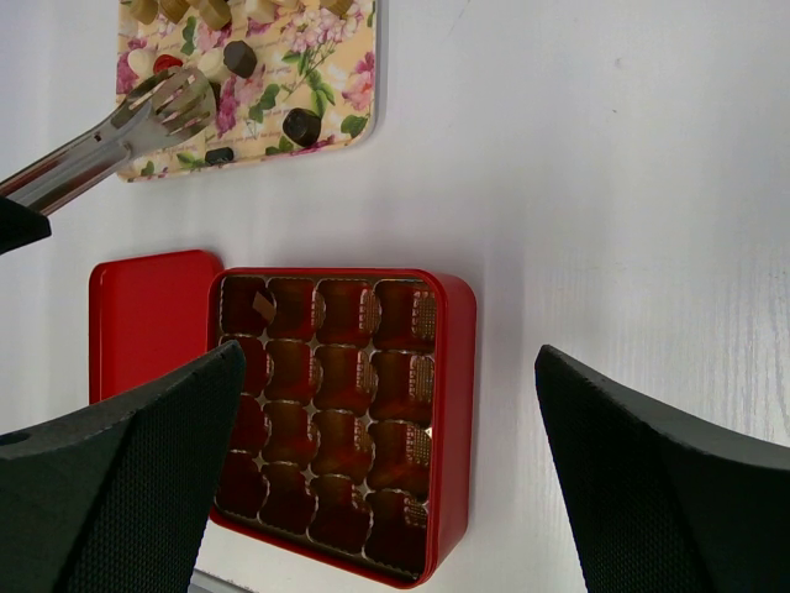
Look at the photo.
Which object has the larger distance to the gripper's fingertips, the red box near (x=161, y=311) or the flowered tray near (x=316, y=56)?
the red box
Measured directly from the gripper's fingertips, is the chocolate near (x=240, y=56) at most 9 inches away?
no
